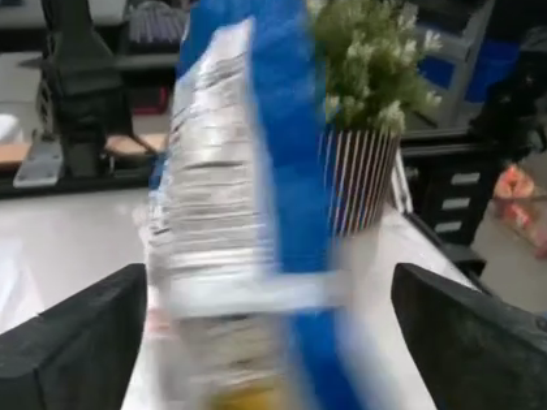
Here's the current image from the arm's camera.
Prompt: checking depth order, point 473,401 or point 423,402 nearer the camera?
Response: That would be point 473,401.

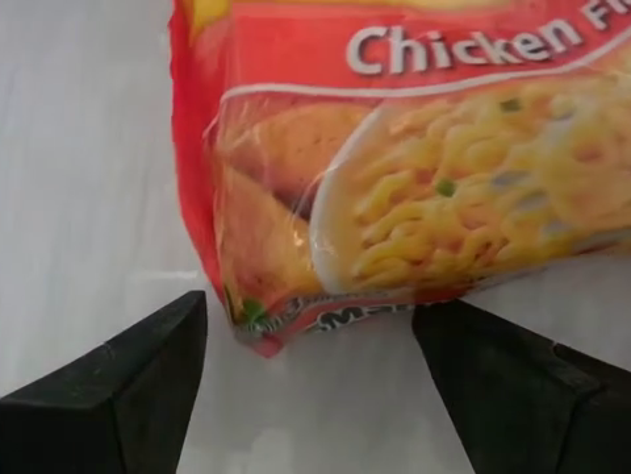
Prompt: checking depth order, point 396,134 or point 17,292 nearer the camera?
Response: That would be point 396,134.

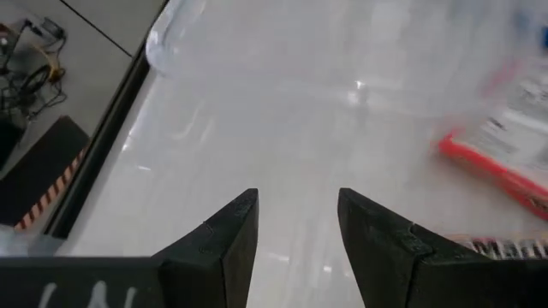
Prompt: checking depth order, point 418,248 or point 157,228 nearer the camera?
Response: That would be point 418,248.

